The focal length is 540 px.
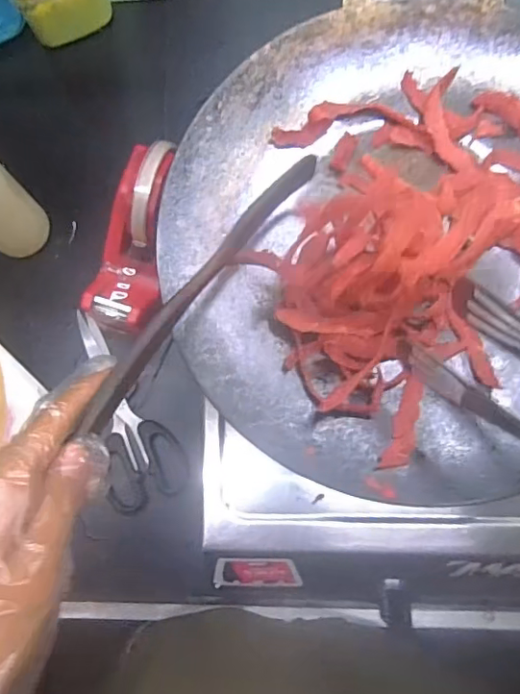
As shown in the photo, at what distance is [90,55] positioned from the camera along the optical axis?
0.593 metres

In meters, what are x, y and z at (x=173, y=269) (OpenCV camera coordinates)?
(-0.060, -0.053, 0.371)

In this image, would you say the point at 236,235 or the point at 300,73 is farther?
the point at 300,73

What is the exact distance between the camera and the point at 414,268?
29.9cm

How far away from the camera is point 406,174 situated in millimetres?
398

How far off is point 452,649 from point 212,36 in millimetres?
609

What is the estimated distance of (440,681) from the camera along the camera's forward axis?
14.33 inches

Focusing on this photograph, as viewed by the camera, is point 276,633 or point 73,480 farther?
point 276,633

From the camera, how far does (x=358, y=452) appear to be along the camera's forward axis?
349 mm

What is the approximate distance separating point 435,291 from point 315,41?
199 millimetres

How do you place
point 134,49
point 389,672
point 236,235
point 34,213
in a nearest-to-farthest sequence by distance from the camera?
point 236,235
point 389,672
point 34,213
point 134,49

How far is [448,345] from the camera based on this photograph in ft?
1.207

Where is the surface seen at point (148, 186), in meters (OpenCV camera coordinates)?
(-0.089, -0.127, 0.429)

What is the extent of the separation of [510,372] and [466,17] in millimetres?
247

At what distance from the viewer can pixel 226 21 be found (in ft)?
1.942

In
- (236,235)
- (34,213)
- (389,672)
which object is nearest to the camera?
(236,235)

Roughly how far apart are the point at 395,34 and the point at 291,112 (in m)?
0.090

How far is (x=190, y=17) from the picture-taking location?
0.591 meters

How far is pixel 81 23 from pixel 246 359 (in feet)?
1.458

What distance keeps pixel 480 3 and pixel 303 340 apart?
264mm

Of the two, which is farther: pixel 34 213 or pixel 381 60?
pixel 34 213

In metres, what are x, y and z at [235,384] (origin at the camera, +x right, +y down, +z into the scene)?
(-0.017, 0.025, 0.361)

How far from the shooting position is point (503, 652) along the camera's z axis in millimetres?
368
